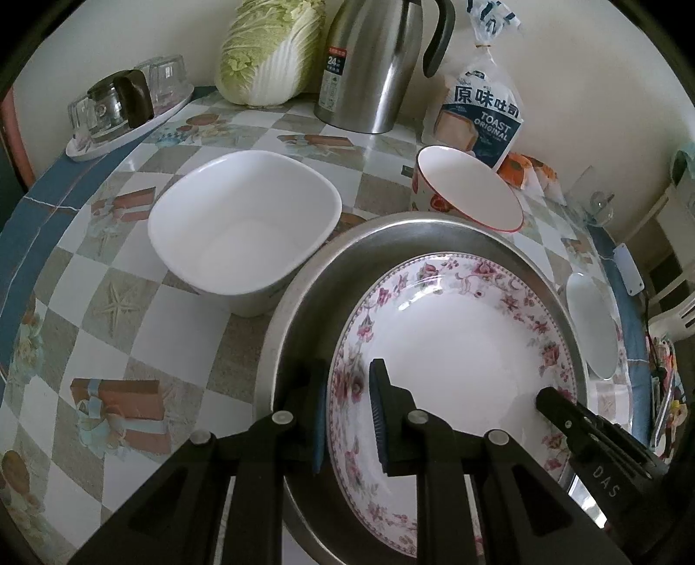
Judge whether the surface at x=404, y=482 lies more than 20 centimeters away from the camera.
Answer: no
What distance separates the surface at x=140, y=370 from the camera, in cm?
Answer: Maybe 13.9 centimeters.
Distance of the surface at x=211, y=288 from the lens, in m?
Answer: About 0.114 meters.
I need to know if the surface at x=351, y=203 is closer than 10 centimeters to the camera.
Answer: no
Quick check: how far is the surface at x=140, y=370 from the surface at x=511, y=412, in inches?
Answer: It comes to 10.2 inches.
